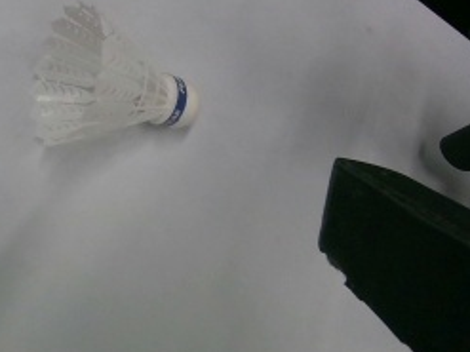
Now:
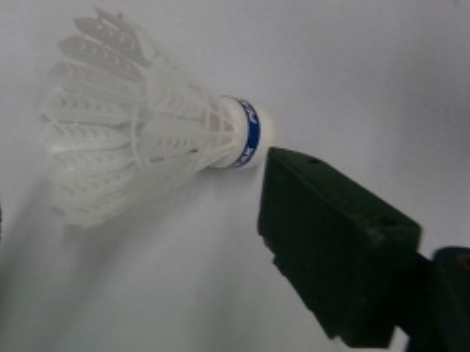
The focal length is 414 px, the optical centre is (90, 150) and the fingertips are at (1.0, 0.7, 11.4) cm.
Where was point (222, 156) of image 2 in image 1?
[157, 114]
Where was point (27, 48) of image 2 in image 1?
[28, 25]
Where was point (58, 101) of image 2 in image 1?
[47, 65]
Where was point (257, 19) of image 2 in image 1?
[207, 24]
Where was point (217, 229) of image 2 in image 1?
[153, 168]
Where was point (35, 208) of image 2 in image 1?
[22, 136]
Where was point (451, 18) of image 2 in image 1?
[362, 42]
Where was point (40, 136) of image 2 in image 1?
[31, 89]
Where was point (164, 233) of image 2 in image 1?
[114, 165]
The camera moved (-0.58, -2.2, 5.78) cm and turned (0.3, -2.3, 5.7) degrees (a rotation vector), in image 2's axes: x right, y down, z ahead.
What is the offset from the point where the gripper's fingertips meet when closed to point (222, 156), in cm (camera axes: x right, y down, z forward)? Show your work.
In image 1: (157, 114)
Lens distortion: small
Corrected for the turn = (157, 114) rotated by (-0.3, 2.3, -5.7) degrees = (170, 109)
Shift in x = 170 - 222 = -52 px
Pixels from centre = 170 - 90 = 80 px
Depth = (focal length × move right - pixels from centre × move ahead) / shift = (414 × (-0.58) - 80 × 5.78) / (-52) = (-240.12 - 462.4) / (-52) = -702.52 / (-52) = 13.5 cm
Right of the camera = (x - centre x) × depth / focal length = (222 - 90) × 13.5 / 414 = 4.3 cm
Down from the camera = (y - centre y) × depth / focal length = (156 - 150) × 13.5 / 414 = 0.2 cm
Offset = (right, down, depth) - fingertips = (4.3, 0.2, 13.5) - (1.0, 0.7, 11.4) = (3.3, -0.5, 2.1) cm
If I closed now, would that point be between the fingertips? no
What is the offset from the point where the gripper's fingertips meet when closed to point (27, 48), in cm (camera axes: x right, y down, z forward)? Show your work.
In image 1: (28, 25)
Lens distortion: small
Corrected for the turn = (28, 25) rotated by (-0.3, 2.3, -5.7) degrees = (33, 34)
Shift in y = 34 - 48 = -14 px
Pixels from centre = 34 - 150 = -116 px
Depth = (focal length × move down - pixels from centre × move ahead) / shift = (414 × (-2.2) - (-116) × 5.78) / (-14) = (-910.8 - (-670.48)) / (-14) = -240.32 / (-14) = 17.2 cm
Right of the camera = (x - centre x) × depth / focal length = (27 - 90) × 17.2 / 414 = -2.6 cm
Down from the camera = (y - centre y) × depth / focal length = (48 - 150) × 17.2 / 414 = -4.2 cm
Offset = (right, down, depth) - fingertips = (-2.6, -4.2, 17.2) - (1.0, 0.7, 11.4) = (-3.6, -4.9, 5.8) cm
If I closed now, would that point be between the fingertips? no
